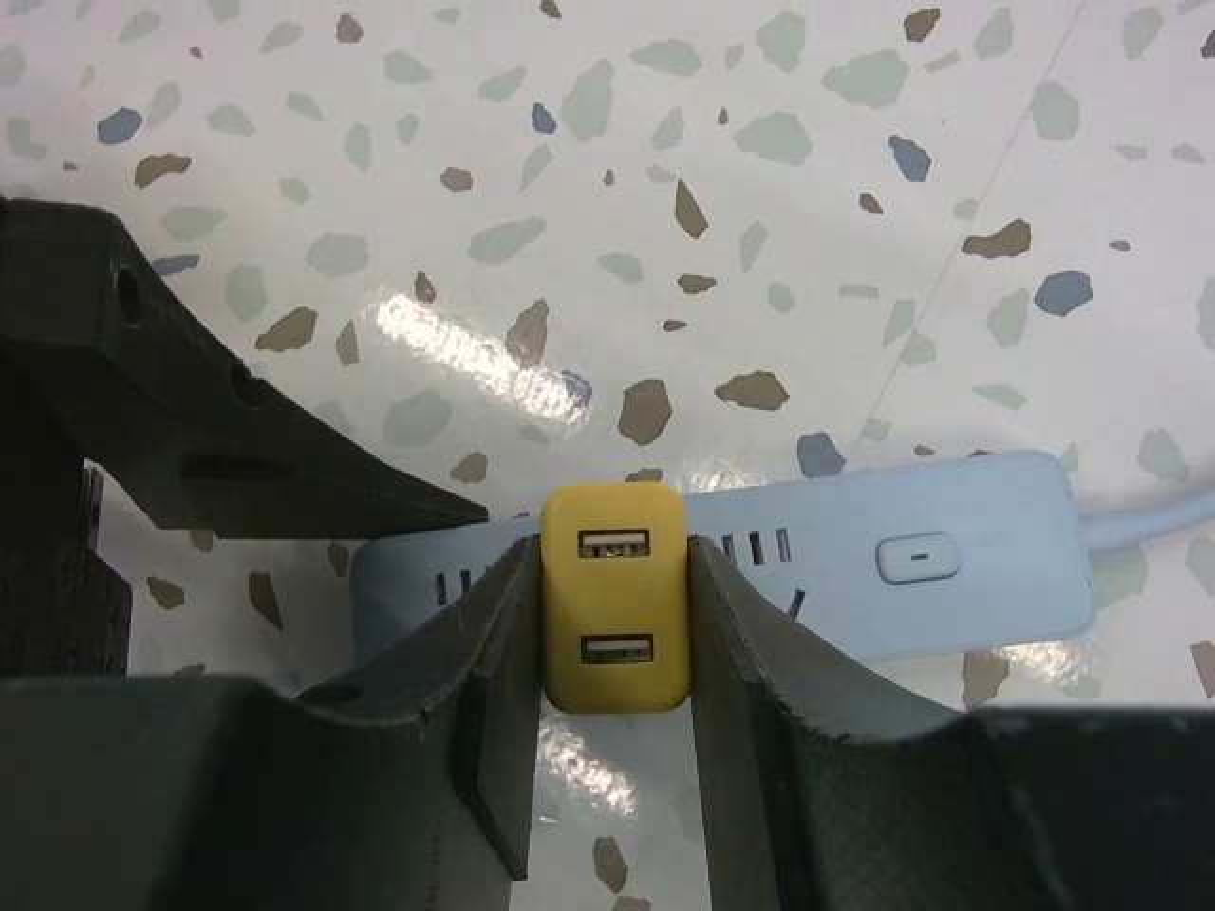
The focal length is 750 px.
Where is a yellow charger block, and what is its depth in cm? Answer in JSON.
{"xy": [614, 539], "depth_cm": 13.1}
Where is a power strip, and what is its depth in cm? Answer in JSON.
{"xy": [972, 539], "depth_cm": 17.1}
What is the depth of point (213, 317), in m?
0.227
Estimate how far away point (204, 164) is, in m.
0.235
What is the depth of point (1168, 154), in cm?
20.5
